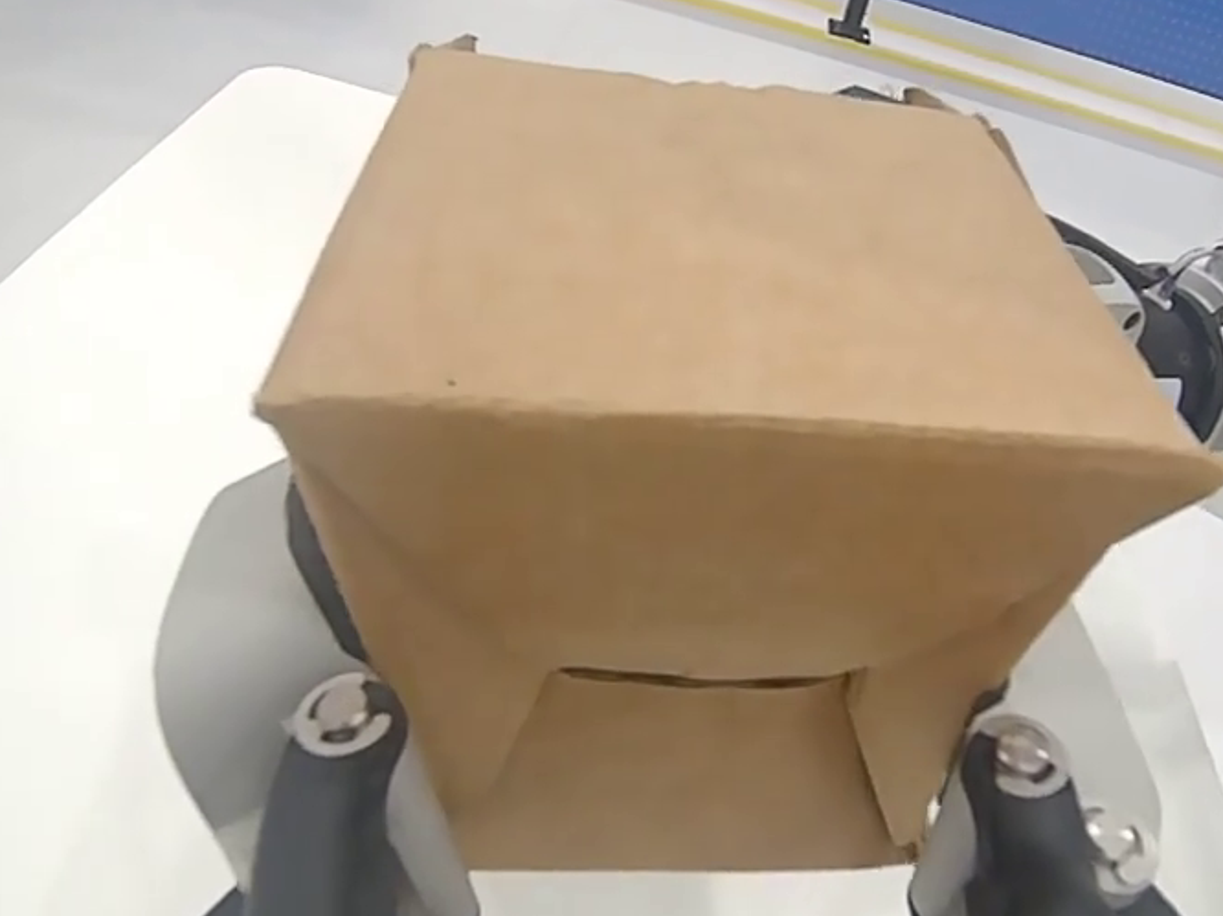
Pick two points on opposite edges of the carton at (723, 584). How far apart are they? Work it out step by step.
True size: about 10.5 cm
Opposite edges: (694, 871), (776, 87)
Size in the image = sqrt((776 - 694)^2 + (871 - 87)^2) = 788 px
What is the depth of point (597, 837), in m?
0.120
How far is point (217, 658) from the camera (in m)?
0.095
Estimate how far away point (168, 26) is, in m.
1.876
